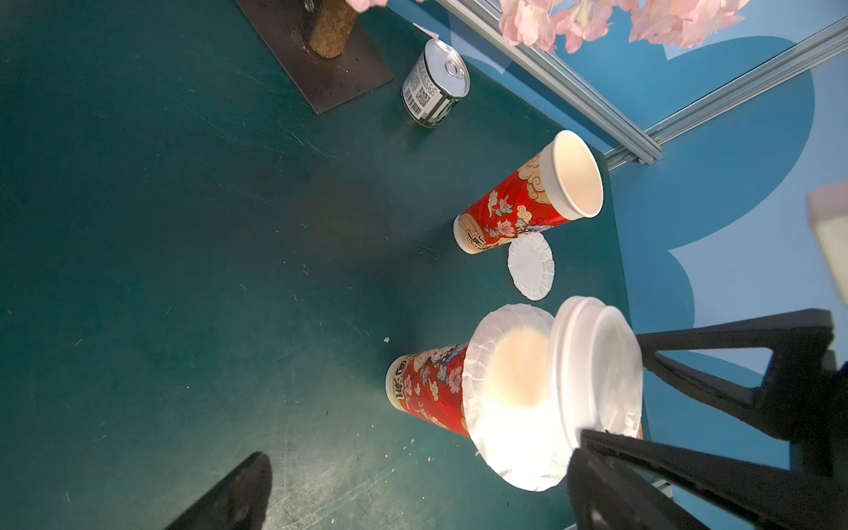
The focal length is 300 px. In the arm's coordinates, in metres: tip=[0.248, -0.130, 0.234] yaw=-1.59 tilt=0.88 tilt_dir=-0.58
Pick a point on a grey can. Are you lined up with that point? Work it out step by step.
Grey can: pixel (437, 83)
Where the gripper would land if lowered straight down: (288, 394)
Offset right in the image ≈ 0.131 m
Offset up in the image ≈ 0.349 m
Image right, in the arm's axes = (cos(yaw), sin(yaw)) = (cos(-1.59), sin(-1.59)) = (-0.019, -1.000)
Image up, in the arm's axes = (-sin(yaw), cos(yaw)) = (1.000, -0.019)
Move = offset right × image right + offset up × image up = 0.131 × (-0.019, -1.000) + 0.349 × (1.000, -0.019) = (0.347, -0.138) m
New position = tip + move = (0.248, -0.130) + (0.347, -0.138) = (0.595, -0.268) m
Distance to move = √(0.347² + (-0.138)²) = 0.373 m
Lined up (within 0.02 m)? 0.373 ≥ 0.02, so no
